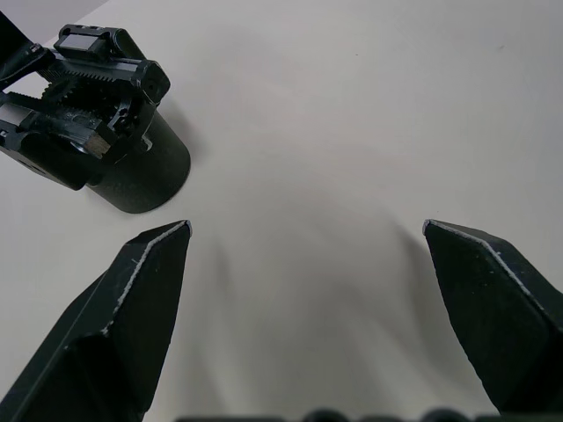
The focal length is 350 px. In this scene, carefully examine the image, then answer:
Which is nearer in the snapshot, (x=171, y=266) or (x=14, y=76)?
(x=171, y=266)

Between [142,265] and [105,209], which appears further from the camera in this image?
[105,209]

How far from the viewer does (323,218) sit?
0.136 metres

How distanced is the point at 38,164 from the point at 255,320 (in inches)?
3.39

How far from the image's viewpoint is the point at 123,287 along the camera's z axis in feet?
0.208

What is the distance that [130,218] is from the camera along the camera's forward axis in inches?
6.91

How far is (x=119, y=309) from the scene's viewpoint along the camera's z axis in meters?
0.060

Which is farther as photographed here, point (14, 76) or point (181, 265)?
point (14, 76)

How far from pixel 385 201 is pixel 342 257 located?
1.09 inches

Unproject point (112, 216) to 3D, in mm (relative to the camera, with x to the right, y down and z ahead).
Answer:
(-88, 6, 180)

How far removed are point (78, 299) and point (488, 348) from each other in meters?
0.081

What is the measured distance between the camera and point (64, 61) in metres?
0.131

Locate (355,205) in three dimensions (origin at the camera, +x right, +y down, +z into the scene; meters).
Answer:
(0.029, 0.000, 0.136)

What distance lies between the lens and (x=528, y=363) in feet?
0.198

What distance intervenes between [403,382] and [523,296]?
0.180ft

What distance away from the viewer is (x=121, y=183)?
14.9cm

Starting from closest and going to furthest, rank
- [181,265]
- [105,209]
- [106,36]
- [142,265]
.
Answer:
[142,265], [181,265], [106,36], [105,209]

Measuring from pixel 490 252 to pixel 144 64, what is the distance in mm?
116

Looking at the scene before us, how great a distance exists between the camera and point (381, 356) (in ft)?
0.353

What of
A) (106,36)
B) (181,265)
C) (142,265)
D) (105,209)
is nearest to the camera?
(142,265)

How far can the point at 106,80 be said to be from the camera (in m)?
0.119

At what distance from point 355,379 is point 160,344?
0.205 feet

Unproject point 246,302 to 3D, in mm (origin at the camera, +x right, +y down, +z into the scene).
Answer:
(-12, 35, 126)
